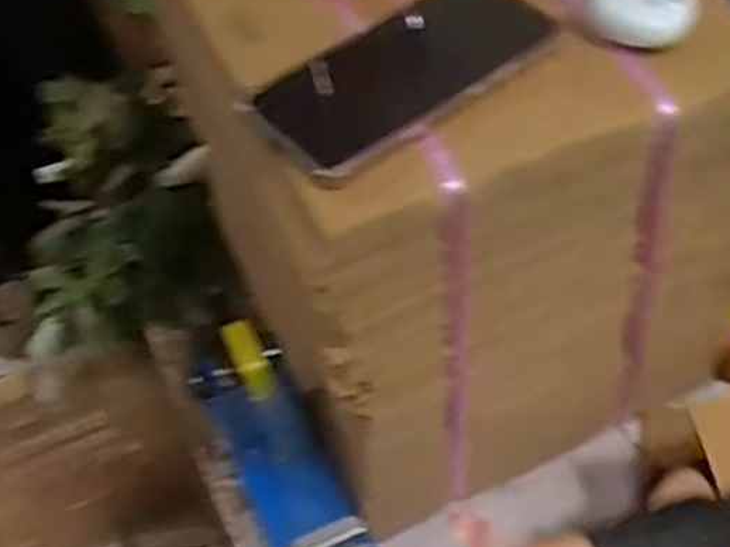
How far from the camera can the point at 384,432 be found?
586mm

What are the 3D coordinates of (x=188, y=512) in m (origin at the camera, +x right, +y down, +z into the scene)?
(-0.211, 0.290, 1.221)

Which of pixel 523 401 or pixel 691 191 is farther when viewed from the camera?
pixel 523 401

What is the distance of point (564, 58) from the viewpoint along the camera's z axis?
1.728 ft

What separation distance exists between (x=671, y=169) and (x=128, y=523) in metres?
0.895

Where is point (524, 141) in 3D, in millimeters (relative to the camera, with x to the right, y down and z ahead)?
(82, -67, 498)

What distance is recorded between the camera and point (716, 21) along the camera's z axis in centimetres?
52.4

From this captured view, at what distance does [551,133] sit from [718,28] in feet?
0.382

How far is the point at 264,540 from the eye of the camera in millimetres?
681

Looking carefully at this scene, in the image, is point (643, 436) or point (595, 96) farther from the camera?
point (643, 436)

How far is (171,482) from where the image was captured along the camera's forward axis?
1.216m

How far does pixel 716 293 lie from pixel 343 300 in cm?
27.8

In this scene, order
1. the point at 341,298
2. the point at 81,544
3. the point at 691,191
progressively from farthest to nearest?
the point at 81,544
the point at 691,191
the point at 341,298

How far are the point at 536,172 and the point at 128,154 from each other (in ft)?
1.727

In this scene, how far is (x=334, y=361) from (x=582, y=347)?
178 millimetres

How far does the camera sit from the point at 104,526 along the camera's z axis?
1.231m

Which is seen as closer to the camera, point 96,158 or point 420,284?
point 420,284

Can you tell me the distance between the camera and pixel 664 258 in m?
0.584

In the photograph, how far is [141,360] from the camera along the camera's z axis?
927 mm

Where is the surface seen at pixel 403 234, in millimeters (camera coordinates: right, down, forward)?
(19, -19, 474)

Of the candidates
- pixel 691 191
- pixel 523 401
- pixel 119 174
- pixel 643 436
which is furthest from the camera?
pixel 119 174

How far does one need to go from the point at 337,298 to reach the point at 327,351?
0.040 m

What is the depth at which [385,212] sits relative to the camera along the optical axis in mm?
464
